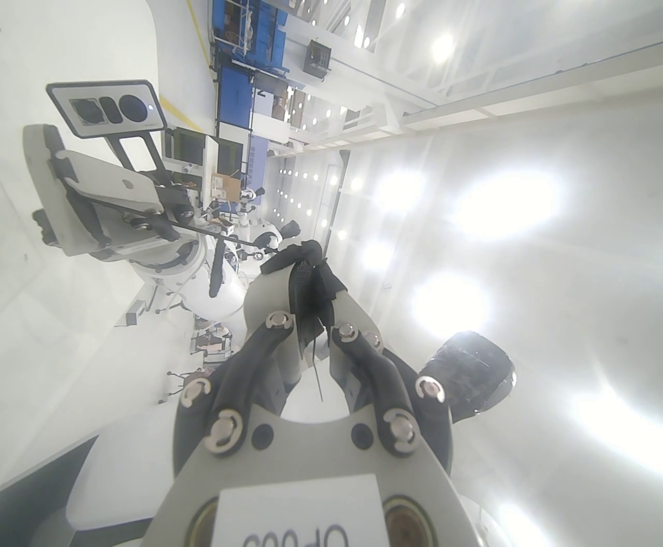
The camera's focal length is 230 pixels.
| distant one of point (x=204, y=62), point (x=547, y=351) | point (x=204, y=62) |
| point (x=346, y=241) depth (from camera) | 6.04 metres |
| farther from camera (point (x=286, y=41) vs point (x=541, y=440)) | point (x=286, y=41) |
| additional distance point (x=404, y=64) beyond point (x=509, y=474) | 1.22 metres |
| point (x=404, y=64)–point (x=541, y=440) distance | 6.66 metres |
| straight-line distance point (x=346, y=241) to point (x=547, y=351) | 4.21 metres |
